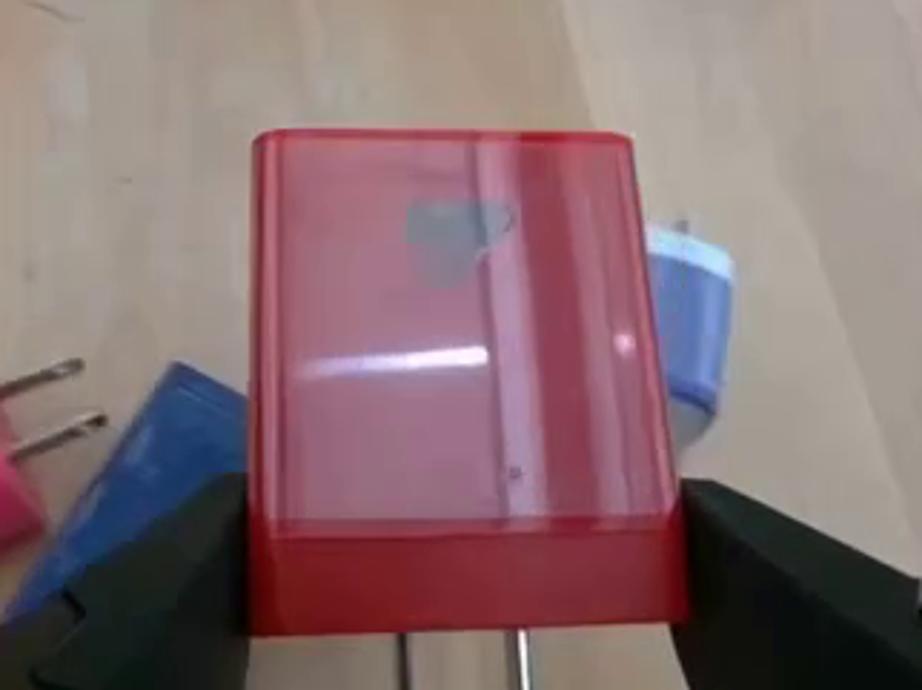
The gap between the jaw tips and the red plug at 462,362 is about 2.1 cm.
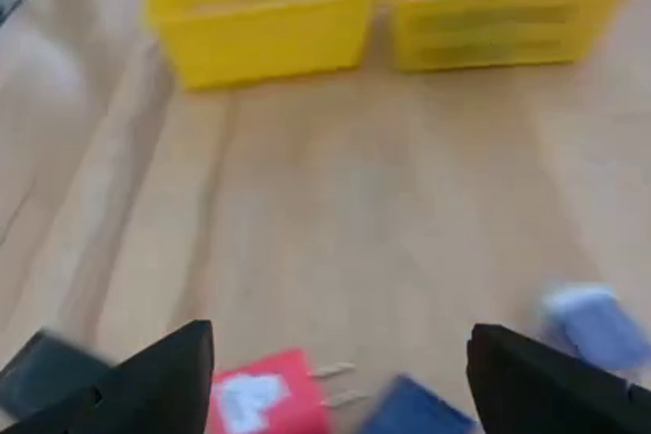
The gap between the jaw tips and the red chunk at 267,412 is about 7.4 cm.
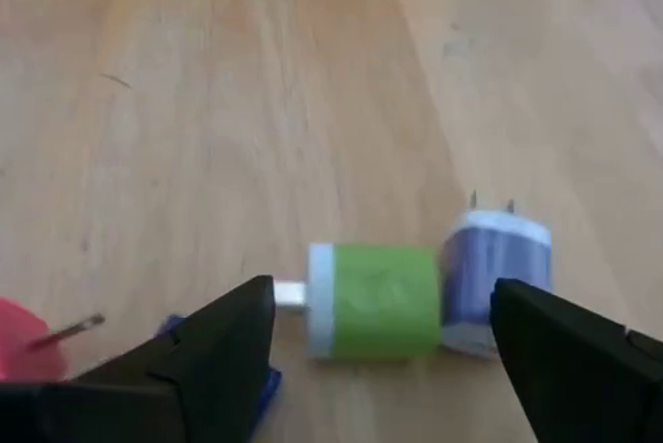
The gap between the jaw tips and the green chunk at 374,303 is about 0.4 cm.
